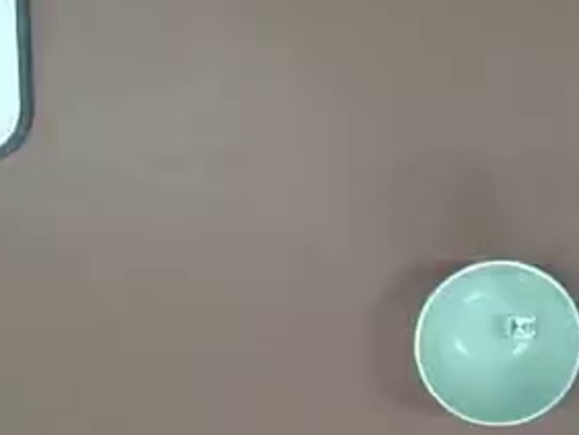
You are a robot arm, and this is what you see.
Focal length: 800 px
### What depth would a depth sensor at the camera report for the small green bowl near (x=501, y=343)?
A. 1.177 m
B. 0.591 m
B

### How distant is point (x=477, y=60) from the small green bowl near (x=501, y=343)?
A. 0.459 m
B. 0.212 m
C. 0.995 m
B

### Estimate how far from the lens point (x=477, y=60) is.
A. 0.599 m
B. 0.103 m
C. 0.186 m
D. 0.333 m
A

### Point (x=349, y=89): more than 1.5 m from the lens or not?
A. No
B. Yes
A

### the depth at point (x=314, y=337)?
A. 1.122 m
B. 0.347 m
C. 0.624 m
C

